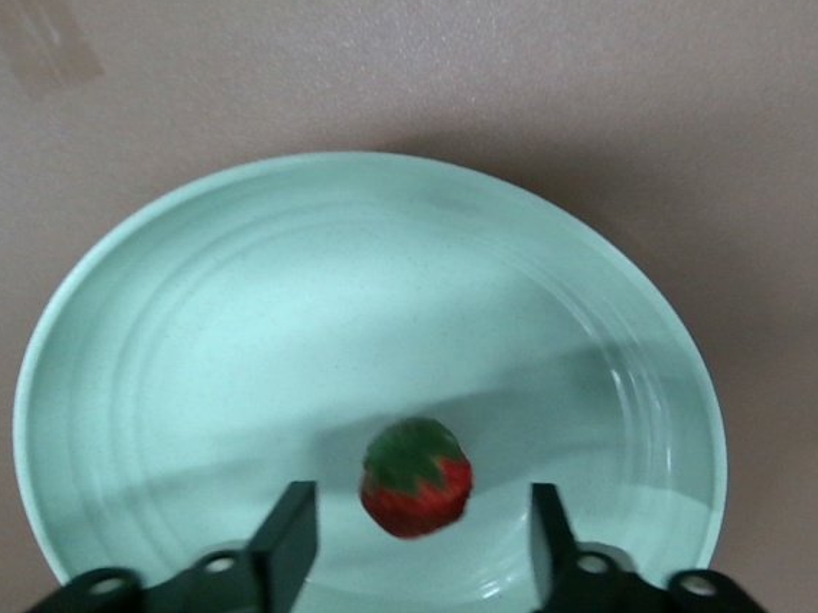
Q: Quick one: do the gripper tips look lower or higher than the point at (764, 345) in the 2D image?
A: Lower
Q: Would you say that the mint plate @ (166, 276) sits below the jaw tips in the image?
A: No
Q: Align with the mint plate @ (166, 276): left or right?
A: Left
